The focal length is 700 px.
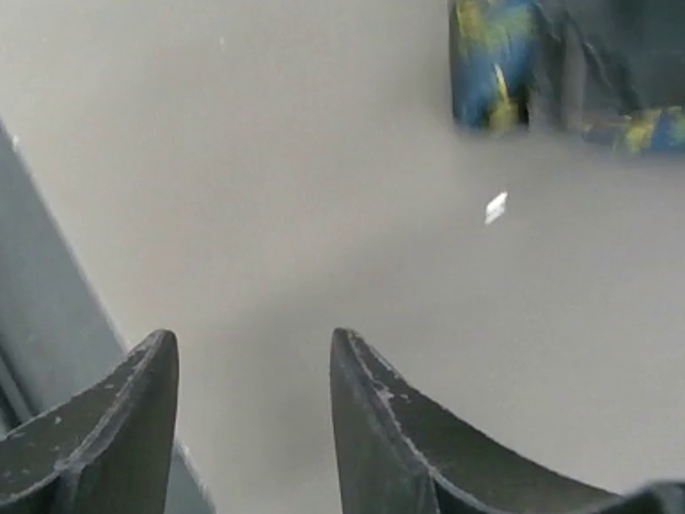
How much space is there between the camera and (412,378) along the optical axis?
20.9 centimetres

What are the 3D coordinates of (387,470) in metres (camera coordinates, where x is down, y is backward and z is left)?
(0.026, -0.085, -0.005)

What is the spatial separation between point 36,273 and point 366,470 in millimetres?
141

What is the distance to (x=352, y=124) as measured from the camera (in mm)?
214

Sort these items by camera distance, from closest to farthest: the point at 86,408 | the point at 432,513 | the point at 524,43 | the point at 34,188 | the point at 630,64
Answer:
the point at 432,513, the point at 86,408, the point at 630,64, the point at 524,43, the point at 34,188

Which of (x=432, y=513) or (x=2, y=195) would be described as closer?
(x=432, y=513)

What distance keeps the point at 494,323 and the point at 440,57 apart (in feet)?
0.274

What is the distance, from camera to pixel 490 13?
0.601ft

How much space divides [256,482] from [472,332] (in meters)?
0.078

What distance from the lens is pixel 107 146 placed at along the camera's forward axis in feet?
0.667

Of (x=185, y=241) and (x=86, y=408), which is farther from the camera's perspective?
(x=185, y=241)

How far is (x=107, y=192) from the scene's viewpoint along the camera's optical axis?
202 millimetres

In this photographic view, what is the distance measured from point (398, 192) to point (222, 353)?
0.072 meters

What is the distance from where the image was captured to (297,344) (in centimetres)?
20.6

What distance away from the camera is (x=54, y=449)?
0.081 m

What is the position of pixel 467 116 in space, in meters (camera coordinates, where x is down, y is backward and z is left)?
(-0.040, -0.201, -0.035)

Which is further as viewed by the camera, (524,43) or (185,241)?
(185,241)

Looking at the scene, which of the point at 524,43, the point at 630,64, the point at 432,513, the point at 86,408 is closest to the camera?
the point at 432,513

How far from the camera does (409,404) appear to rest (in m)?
0.103

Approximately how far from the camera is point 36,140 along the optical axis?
20.1cm

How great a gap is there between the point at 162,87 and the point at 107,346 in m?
0.080

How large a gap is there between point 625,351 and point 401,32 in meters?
0.119

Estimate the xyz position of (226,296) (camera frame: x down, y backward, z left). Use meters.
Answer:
(0.012, -0.204, 0.035)
